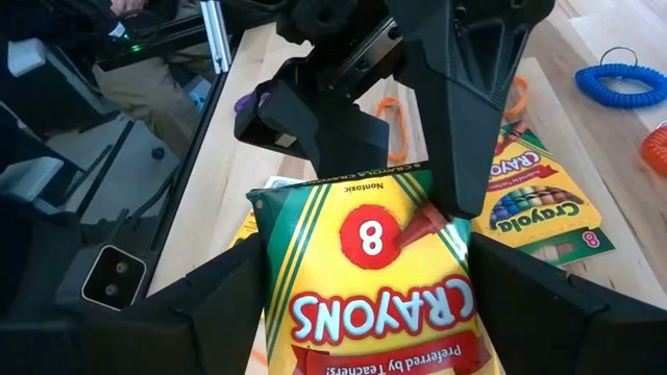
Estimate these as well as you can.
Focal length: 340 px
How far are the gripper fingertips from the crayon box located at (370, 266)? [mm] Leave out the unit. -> 18
